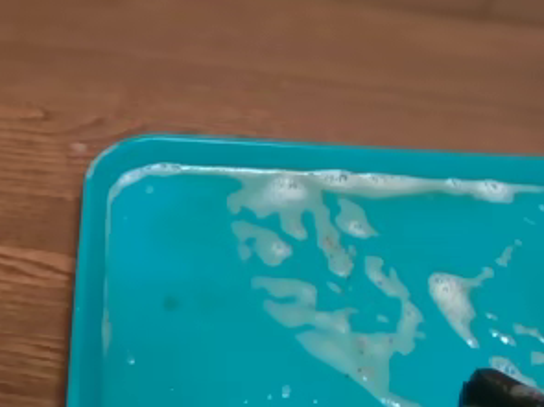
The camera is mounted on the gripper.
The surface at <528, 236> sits 38.0 cm from the camera.
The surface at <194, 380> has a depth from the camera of 25.5 cm.
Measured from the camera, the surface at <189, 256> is 30.5 cm away.
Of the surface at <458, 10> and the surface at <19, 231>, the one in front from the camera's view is the surface at <19, 231>.
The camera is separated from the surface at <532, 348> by 31.4 cm.
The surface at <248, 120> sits 41.2 cm from the camera.
